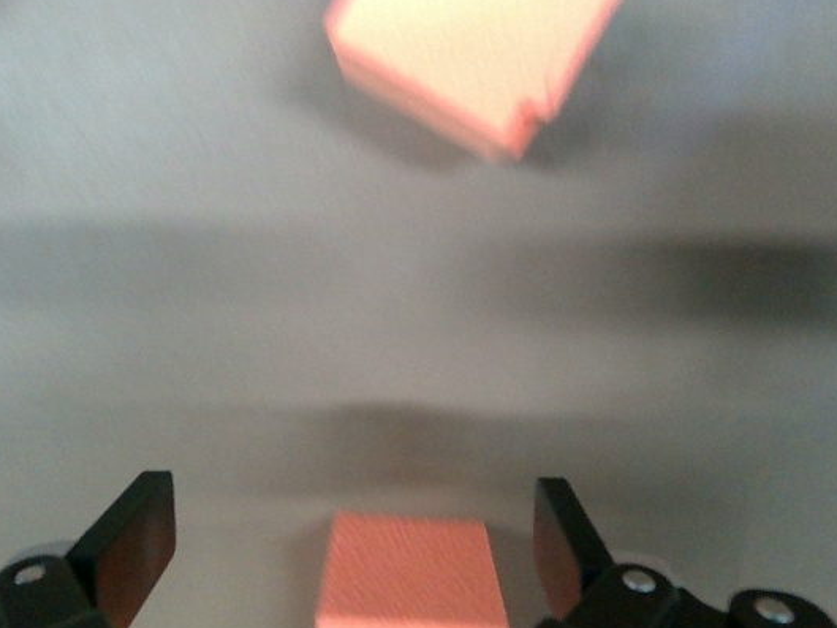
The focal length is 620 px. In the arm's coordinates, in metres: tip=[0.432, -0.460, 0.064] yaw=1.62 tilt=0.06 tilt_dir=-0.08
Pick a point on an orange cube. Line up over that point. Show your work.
Orange cube: at (409, 584)
Going straight down, the gripper lands at: (368, 412)
Error right in the picture: about 0.015 m
Error up in the picture: about -0.051 m
Picture right, in the arm's axes = (cos(yaw), sin(yaw)) = (cos(1.62), sin(1.62)) = (-0.049, 0.999)
Picture up, in the arm's axes = (-sin(yaw), cos(yaw)) = (-0.999, -0.049)
Move = error right * picture right + error up * picture up = 0.015 * (-0.049, 0.999) + (-0.051) * (-0.999, -0.049) = (0.050, 0.017) m
Target = tip + move = (0.432, -0.460) + (0.050, 0.017) = (0.482, -0.443) m
Length of the move = sqrt(0.050^2 + 0.017^2) = 0.053 m
Already lined up (within 0.02 m)? 0.053 >= 0.02, so no
